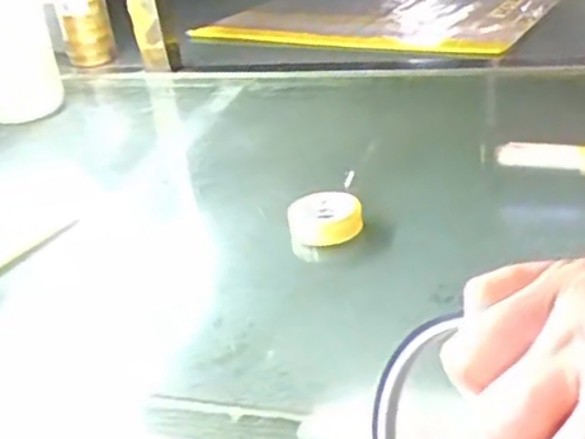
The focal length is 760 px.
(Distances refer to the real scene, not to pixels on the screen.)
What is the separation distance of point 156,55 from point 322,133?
0.857ft

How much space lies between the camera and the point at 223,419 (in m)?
0.334

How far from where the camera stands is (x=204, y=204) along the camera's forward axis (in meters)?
0.512

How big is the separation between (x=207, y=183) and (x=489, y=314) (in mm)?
346

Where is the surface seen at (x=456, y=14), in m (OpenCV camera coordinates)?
(0.184, -0.230, 0.851)

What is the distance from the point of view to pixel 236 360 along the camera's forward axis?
0.366 m

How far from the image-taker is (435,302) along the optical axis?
0.391 m

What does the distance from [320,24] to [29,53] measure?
36.5 cm

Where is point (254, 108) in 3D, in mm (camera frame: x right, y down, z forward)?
(-33, -97, 668)

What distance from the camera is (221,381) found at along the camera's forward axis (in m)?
0.354

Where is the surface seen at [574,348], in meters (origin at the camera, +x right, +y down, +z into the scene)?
(0.075, 0.034, 0.201)

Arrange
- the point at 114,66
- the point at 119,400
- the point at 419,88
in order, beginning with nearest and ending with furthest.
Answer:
the point at 119,400 → the point at 419,88 → the point at 114,66

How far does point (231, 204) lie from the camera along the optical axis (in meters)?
0.505

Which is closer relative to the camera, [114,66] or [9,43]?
[114,66]

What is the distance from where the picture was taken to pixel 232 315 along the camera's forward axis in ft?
1.305

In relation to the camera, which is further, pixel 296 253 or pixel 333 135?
pixel 333 135

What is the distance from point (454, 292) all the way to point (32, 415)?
215mm

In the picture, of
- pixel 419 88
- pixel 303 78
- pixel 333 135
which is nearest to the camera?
pixel 333 135

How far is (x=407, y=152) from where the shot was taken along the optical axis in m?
0.558

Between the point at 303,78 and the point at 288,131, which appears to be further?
the point at 303,78

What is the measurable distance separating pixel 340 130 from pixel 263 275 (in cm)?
19.8

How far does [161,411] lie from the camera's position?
13.61 inches

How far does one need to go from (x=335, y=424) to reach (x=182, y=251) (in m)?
0.165
